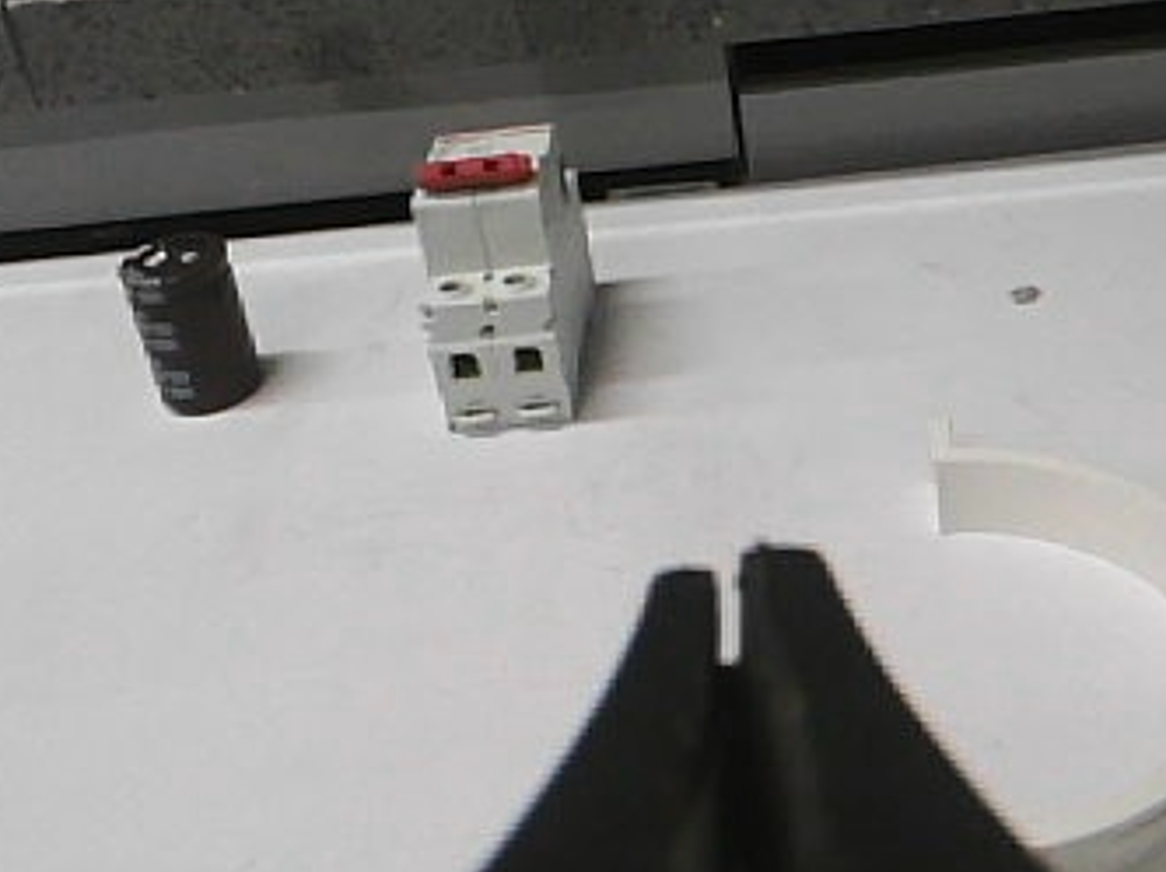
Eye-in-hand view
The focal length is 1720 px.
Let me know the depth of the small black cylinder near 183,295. Maybe 0.491 m.
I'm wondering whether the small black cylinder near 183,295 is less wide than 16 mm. no
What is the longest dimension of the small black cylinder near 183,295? Estimated 0.052 m.
